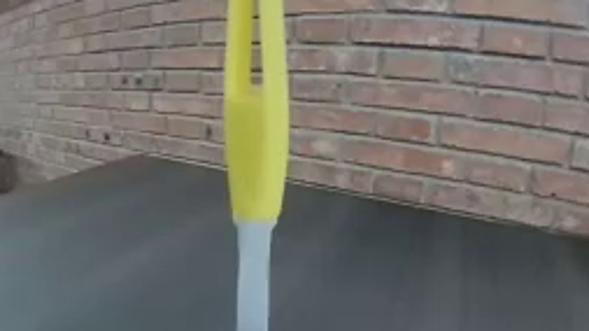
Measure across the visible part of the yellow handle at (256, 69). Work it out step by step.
True size: about 1.7 cm
Opposite edges: (226, 69), (285, 69)
Size in pixels = 285 - 226 = 59 px
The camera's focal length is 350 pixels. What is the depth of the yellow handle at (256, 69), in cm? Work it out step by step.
Distance from the camera = focal length * true size / size in pixels = 350 * 1.7 / 59 = 10.1 cm
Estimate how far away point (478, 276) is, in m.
0.417
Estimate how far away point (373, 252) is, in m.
0.486
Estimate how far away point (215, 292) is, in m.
0.399
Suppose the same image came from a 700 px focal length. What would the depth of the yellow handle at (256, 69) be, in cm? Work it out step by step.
Distance from the camera = focal length * true size / size in pixels = 700 * 1.7 / 59 = 20.2 cm
